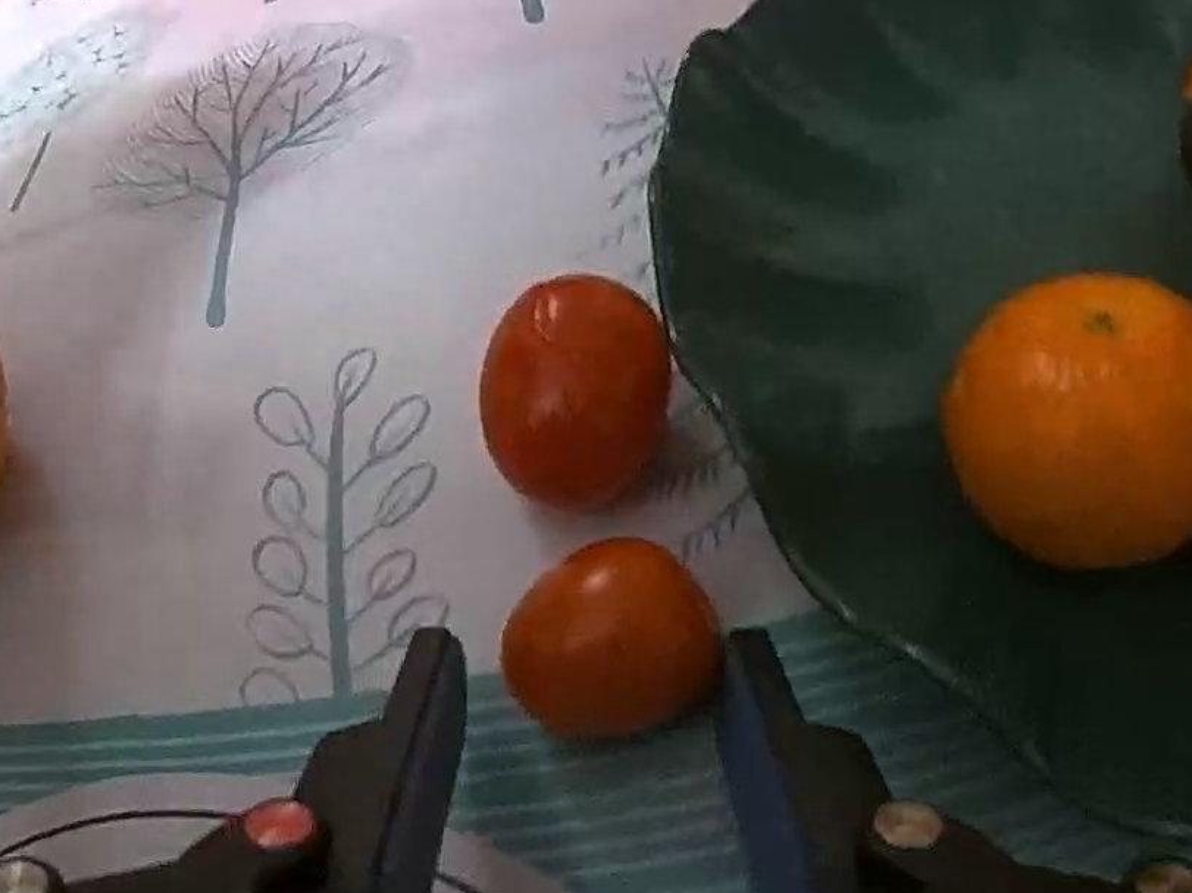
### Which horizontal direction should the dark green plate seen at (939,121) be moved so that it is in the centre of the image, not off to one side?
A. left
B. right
A. left

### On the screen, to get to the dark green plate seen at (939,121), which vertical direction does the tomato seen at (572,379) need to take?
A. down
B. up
B. up

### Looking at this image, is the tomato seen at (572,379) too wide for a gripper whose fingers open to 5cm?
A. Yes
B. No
B. No

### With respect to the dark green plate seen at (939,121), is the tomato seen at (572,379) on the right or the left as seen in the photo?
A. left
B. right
A. left

